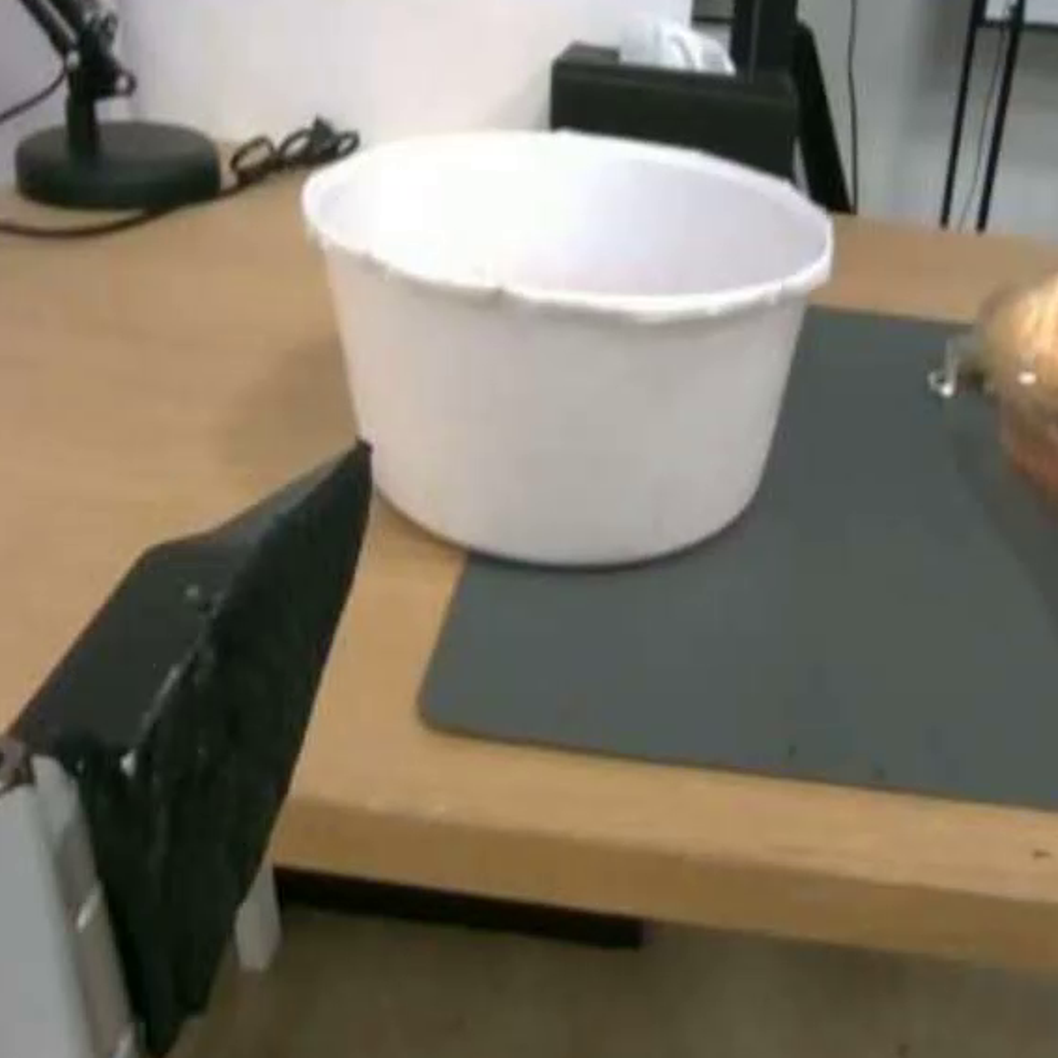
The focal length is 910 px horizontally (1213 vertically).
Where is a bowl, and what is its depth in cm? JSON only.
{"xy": [572, 343], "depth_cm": 32.7}
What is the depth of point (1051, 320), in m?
0.517
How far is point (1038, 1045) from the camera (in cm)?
116.3
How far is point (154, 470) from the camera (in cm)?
40.8
